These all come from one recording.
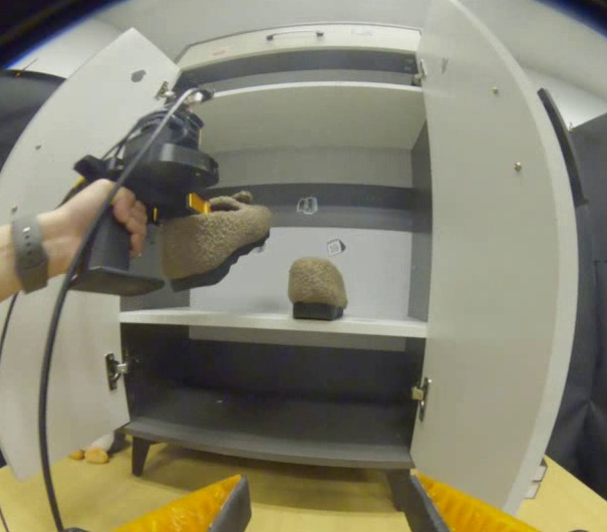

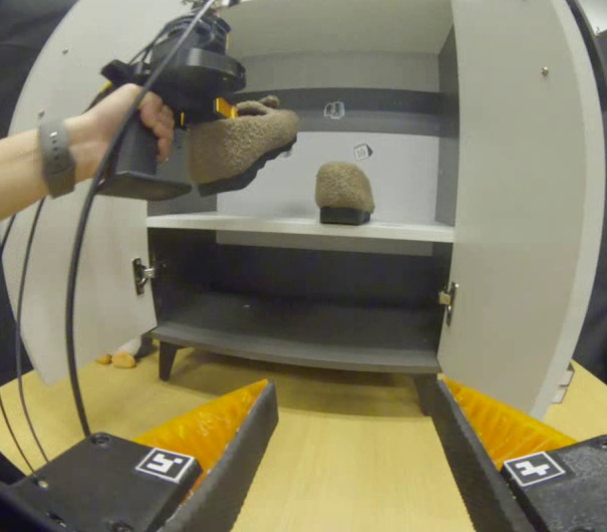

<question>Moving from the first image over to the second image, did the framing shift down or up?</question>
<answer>Down.</answer>
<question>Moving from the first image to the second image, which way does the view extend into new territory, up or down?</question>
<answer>Down.</answer>
